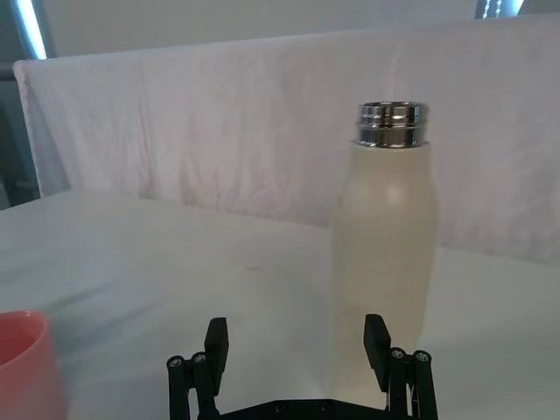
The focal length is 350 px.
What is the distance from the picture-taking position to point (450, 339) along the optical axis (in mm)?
339

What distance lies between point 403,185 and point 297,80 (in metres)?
0.44

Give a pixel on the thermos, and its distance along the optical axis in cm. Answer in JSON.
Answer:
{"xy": [385, 254], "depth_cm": 19.6}

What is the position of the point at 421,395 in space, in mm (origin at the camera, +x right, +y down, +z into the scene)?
(53, 69, 132)

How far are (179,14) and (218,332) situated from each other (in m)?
0.81

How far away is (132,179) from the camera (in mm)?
836

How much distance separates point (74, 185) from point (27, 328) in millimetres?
810

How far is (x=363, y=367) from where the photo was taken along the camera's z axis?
0.761ft

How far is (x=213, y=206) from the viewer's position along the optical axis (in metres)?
0.75

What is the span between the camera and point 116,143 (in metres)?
0.82

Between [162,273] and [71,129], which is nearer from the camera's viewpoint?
[162,273]

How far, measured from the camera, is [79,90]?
0.81 metres

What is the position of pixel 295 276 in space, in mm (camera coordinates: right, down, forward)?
(17, 82, 461)

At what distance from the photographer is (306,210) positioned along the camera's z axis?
652 millimetres

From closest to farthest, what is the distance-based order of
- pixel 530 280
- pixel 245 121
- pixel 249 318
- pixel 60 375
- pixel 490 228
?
1. pixel 60 375
2. pixel 249 318
3. pixel 530 280
4. pixel 490 228
5. pixel 245 121

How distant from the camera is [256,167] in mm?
668

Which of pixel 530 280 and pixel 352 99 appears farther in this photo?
pixel 352 99

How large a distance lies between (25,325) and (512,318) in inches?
17.83
